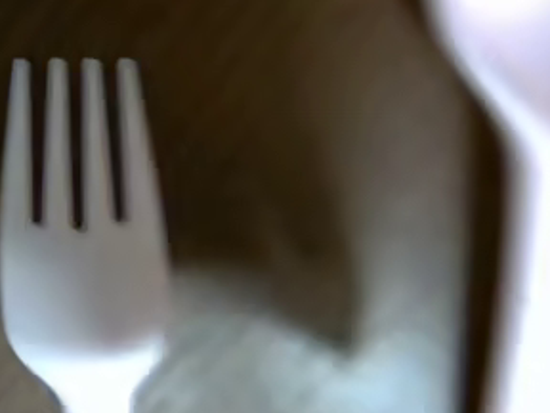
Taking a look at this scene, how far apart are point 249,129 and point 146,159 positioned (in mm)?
17

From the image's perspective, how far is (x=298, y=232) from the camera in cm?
10.6

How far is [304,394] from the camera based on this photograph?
116 millimetres

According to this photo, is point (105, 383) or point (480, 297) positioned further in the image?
point (480, 297)

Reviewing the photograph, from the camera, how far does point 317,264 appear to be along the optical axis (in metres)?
0.108

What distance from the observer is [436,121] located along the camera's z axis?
0.344ft

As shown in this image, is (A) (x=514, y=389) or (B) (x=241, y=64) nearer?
(B) (x=241, y=64)

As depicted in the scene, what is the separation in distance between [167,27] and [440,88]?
1.68 inches

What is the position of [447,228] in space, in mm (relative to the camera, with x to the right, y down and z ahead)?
(28, 4, 111)

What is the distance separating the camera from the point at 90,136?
90 millimetres

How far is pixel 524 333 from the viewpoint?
0.120 meters

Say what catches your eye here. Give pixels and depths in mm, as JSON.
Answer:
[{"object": "white fork", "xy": [83, 299], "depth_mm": 90}]

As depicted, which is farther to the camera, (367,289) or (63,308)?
(367,289)

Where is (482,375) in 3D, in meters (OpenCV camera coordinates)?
(0.037, 0.032, 0.122)

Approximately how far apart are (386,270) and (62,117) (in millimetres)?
60

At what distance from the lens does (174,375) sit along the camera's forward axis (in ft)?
0.357

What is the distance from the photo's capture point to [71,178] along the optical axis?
0.091m
